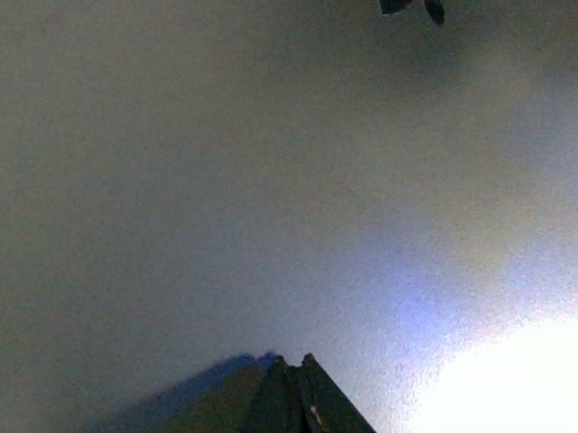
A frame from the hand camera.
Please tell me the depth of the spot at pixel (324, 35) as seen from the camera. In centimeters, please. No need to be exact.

From where the picture was taken, the spot at pixel (324, 35) is about 12cm away.

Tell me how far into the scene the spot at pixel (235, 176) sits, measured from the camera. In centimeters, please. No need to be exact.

The spot at pixel (235, 176) appears at a camera distance of 11cm.

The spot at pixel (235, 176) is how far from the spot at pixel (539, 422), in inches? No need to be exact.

The vector from the spot at pixel (539, 422) to the spot at pixel (235, 176) has a length of 3in.

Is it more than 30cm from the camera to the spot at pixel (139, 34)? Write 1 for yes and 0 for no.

0

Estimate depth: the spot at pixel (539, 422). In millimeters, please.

Along the camera's viewing axis, the spot at pixel (539, 422) is 119mm out.

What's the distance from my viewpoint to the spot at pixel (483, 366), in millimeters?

The spot at pixel (483, 366) appears at a camera distance of 118mm.

